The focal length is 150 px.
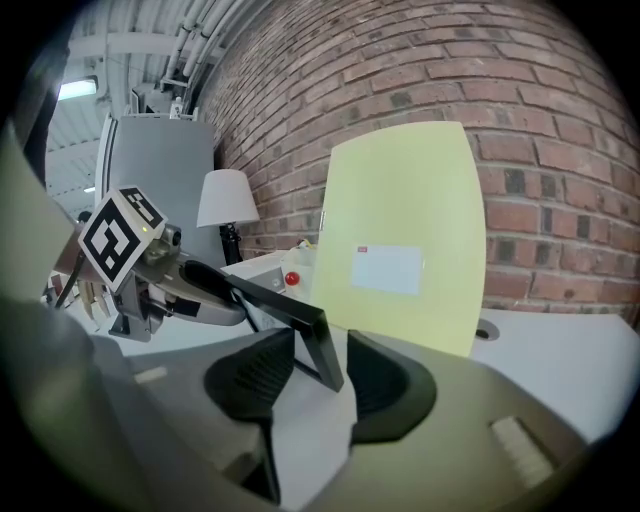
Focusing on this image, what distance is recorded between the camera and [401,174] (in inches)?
7.10

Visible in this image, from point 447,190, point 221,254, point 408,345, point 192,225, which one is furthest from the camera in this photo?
point 221,254

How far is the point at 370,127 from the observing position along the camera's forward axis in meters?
0.244

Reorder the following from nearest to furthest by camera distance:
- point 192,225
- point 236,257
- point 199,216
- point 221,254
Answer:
point 199,216
point 236,257
point 192,225
point 221,254

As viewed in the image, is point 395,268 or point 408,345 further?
point 395,268

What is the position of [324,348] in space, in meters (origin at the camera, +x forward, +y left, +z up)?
(0.095, -0.002, -0.064)

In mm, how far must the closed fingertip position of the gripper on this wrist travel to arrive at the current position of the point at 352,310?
108

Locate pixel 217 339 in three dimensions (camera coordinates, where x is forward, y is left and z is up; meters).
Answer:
(0.203, 0.172, -0.139)

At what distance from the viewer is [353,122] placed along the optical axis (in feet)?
0.850

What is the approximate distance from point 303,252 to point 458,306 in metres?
0.313

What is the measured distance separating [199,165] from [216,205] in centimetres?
41.7

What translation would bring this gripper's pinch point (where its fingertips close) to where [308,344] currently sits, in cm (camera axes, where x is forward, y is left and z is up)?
(-0.9, 0.2, -1.0)

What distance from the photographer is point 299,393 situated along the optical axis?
124 millimetres

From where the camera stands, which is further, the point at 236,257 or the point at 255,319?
the point at 236,257

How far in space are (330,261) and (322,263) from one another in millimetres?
16

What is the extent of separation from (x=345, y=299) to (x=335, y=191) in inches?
6.96

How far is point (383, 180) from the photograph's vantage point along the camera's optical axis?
0.640 feet

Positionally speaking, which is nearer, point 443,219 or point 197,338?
point 443,219

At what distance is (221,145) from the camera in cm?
64.6

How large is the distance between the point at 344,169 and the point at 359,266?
16.9cm

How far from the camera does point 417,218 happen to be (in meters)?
0.165

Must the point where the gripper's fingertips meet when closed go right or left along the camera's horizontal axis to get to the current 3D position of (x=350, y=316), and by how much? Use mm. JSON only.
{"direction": "right", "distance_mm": 47}

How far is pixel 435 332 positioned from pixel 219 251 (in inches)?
32.82

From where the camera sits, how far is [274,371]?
0.073 metres

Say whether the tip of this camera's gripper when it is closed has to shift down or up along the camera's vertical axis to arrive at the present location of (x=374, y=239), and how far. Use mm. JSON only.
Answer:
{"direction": "up", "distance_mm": 75}

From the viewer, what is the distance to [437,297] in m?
0.142

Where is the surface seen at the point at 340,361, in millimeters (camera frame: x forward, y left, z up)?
(162, -23, -129)
